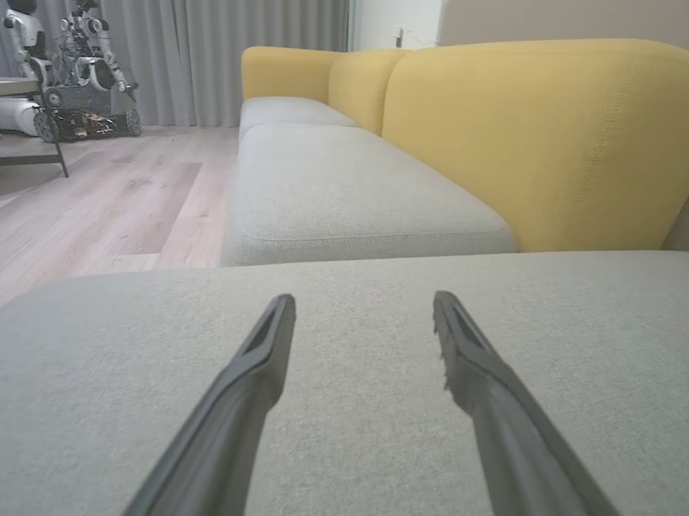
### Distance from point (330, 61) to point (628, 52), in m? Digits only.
2.353

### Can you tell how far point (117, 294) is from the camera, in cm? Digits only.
36.8

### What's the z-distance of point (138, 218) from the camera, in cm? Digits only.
144.5

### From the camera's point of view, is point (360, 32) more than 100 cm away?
yes

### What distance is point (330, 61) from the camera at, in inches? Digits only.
101.1

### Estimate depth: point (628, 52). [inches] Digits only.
21.6

